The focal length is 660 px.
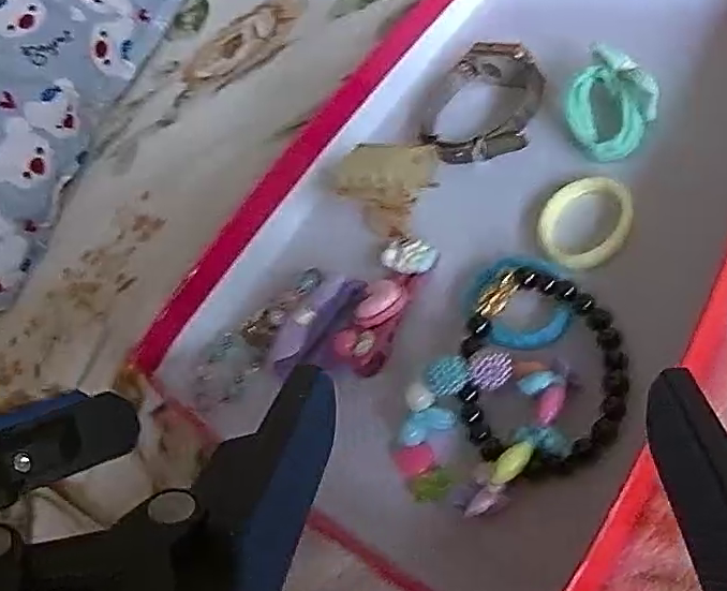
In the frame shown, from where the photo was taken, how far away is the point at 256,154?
0.401 meters

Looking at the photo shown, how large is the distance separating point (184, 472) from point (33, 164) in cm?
45.0

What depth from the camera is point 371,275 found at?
0.896 ft

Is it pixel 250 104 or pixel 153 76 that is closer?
pixel 250 104

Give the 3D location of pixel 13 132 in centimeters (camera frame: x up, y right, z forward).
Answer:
(14.5, -35.4, 57.6)

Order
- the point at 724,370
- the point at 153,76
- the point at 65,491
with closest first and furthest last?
the point at 724,370 → the point at 65,491 → the point at 153,76

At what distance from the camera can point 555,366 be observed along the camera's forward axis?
193 millimetres

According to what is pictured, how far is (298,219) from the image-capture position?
12.64 inches

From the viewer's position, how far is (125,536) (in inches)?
3.15

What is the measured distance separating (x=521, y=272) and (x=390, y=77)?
6.57 inches

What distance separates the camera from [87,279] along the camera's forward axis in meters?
0.483

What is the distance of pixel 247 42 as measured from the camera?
0.567 m

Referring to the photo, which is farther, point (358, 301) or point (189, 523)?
point (358, 301)

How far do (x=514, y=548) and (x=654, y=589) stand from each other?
1.66 inches

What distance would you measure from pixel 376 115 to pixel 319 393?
0.812 ft

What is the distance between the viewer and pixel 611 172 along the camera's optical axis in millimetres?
233

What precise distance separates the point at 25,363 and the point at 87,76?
1.077 ft

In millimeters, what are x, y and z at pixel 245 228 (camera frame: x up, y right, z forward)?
(30, -56, 308)

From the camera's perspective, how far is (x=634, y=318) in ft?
0.632

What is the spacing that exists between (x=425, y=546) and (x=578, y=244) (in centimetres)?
11.5

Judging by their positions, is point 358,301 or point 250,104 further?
point 250,104

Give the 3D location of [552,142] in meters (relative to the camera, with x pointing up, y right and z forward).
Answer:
(0.063, 0.078, 0.259)

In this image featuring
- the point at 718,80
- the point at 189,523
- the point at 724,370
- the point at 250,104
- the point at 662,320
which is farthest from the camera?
the point at 250,104
